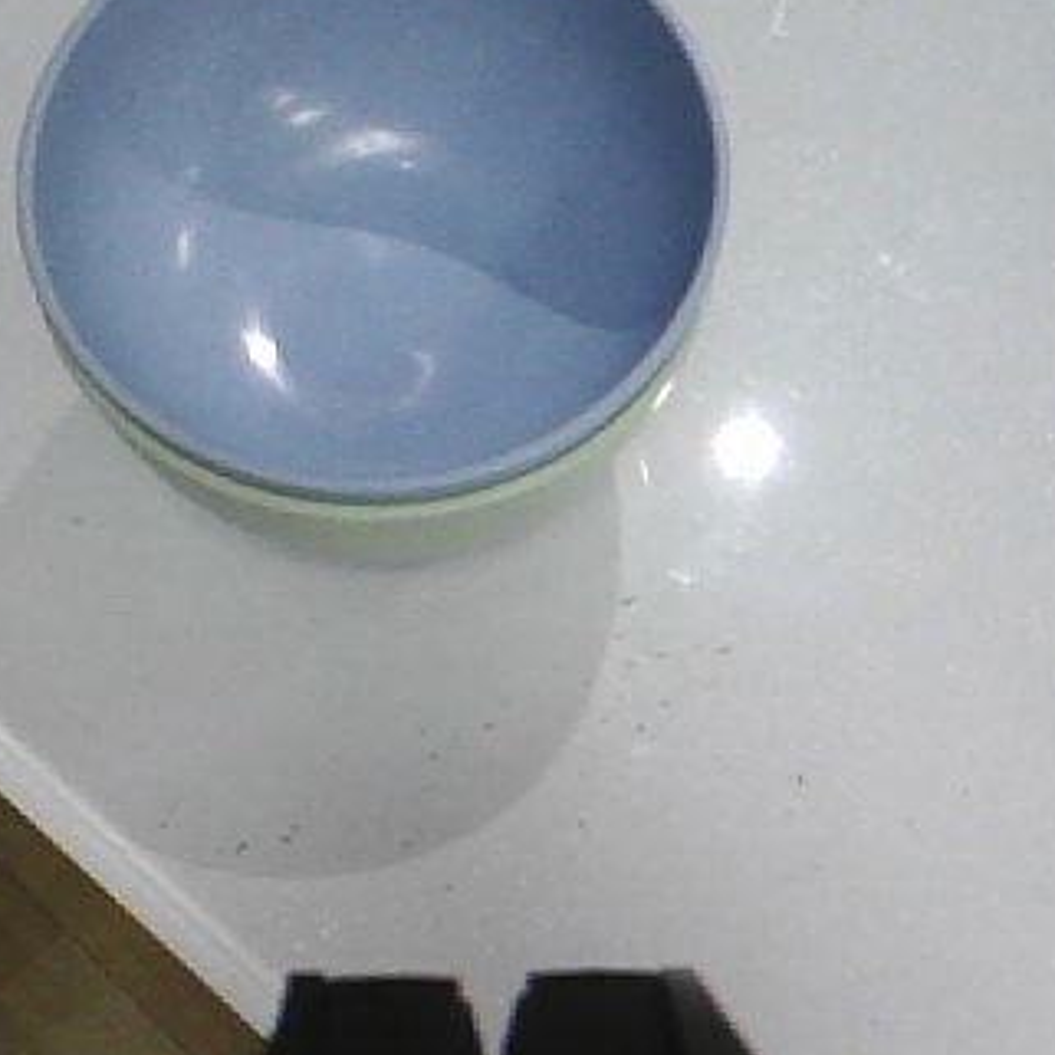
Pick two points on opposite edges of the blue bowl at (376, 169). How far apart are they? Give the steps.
Actual size ≈ 13.2 cm
Edges: (21, 205), (721, 205)
Apparent size = 721 - 21 = 700 px
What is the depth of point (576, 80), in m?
0.34
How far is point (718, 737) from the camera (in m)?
0.34
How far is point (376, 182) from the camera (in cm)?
36.8
